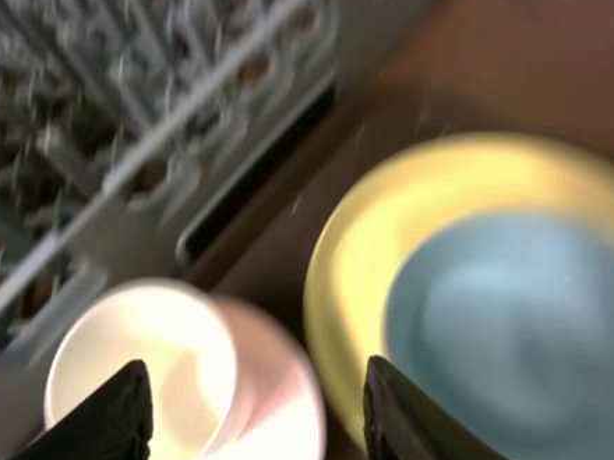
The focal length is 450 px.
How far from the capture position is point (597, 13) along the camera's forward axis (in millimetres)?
340

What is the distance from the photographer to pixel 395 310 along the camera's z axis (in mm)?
247

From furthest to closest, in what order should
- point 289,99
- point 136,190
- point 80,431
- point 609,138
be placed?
1. point 609,138
2. point 289,99
3. point 136,190
4. point 80,431

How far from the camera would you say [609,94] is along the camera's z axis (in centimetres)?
31.2

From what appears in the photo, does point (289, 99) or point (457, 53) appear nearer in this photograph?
point (289, 99)

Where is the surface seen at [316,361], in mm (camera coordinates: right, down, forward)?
(4, 68, 237)

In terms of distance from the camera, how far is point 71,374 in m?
0.174

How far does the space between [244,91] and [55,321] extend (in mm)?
150

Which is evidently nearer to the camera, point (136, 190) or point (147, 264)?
point (136, 190)

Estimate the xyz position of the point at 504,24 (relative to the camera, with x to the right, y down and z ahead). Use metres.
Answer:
(0.139, -0.147, 0.343)

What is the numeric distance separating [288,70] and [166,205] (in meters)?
0.100

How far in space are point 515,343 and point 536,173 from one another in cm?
9.5

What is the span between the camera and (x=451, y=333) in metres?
0.254

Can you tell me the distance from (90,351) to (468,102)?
276mm

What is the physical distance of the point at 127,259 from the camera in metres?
0.226

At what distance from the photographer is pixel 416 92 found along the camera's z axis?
0.323 metres

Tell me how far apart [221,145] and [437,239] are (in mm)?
128

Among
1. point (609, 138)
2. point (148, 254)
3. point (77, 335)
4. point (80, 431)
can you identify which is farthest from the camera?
point (609, 138)

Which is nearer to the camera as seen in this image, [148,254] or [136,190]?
[136,190]

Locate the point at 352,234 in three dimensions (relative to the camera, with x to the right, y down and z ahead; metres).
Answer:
(0.026, 0.003, 0.274)

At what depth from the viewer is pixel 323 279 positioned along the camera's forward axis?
0.848 ft

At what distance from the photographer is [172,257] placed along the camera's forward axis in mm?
256
